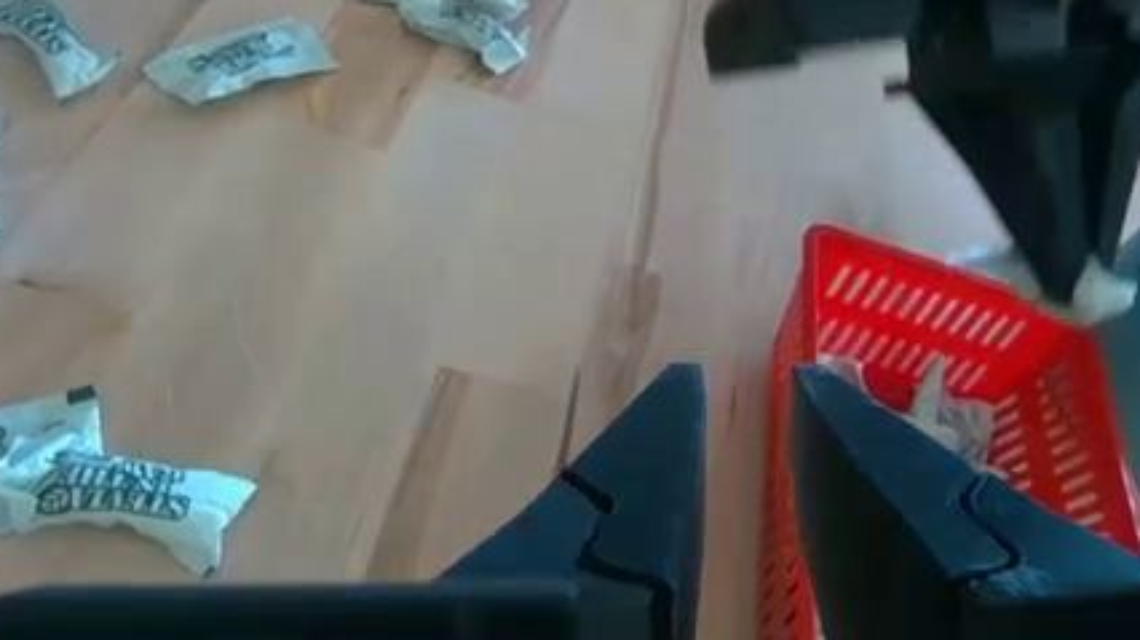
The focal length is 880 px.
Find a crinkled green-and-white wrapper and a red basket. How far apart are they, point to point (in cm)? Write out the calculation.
Crinkled green-and-white wrapper: at (202, 70), depth ≈ 30.8 cm
Red basket: at (892, 309), depth ≈ 31.0 cm
Offset in the image plane ≈ 25.9 cm
Depth offset = 31.0 − 30.8 = 0.2 cm
Total distance = √(offset in the image plane² + depth offset²) = √(25.9² + 0.2²) = 25.9 cm
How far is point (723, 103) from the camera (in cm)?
40.3
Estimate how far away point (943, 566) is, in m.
0.07
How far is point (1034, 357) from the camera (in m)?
0.32
